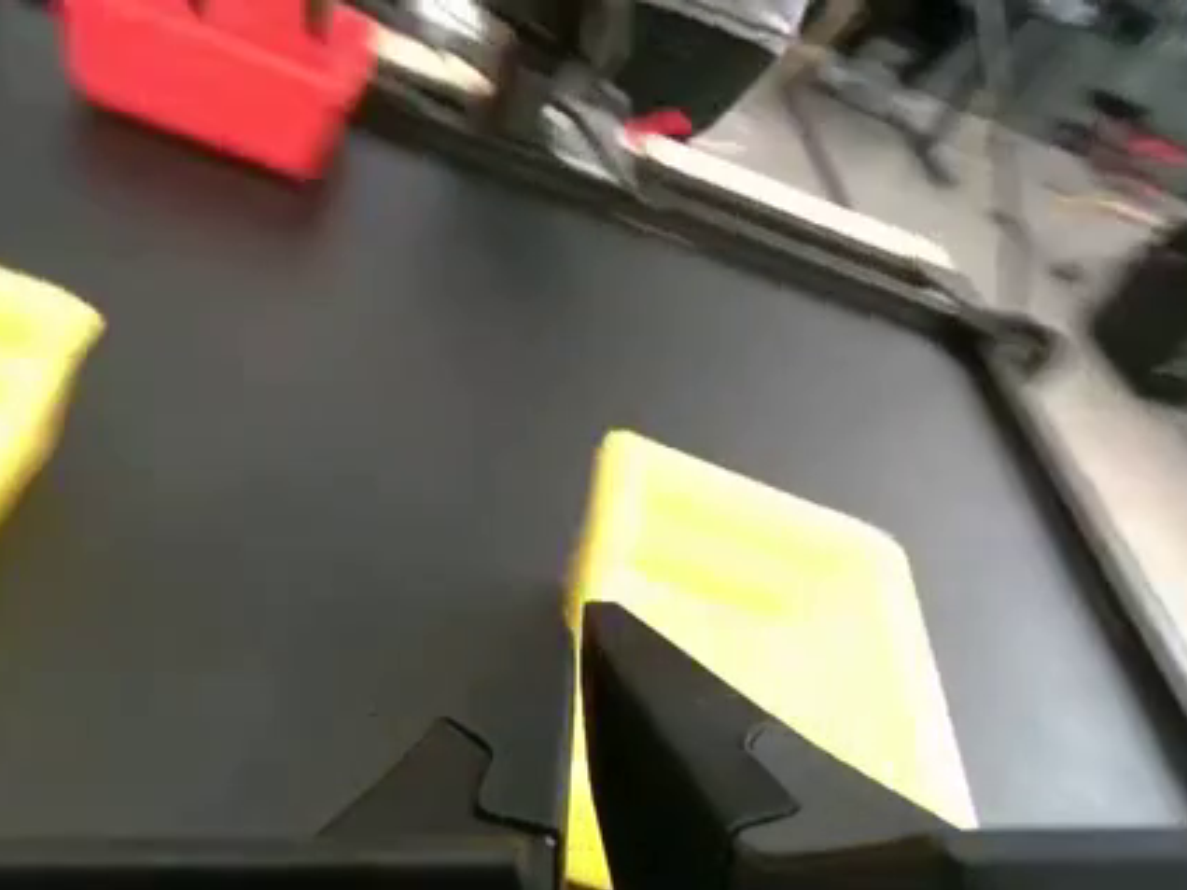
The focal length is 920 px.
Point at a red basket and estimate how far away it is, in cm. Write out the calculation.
Position in the image: (222, 74)
Edge pixels: (82, 89), (359, 89)
Span in pixels = 359 − 82 = 277 px
Actual span ≈ 15.3 cm
Depth = focal length × actual span ÷ span in pixels = 920 × 15.3 ÷ 277 = 50.8 cm
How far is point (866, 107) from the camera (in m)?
3.995
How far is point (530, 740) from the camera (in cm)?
7.2
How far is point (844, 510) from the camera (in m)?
0.464
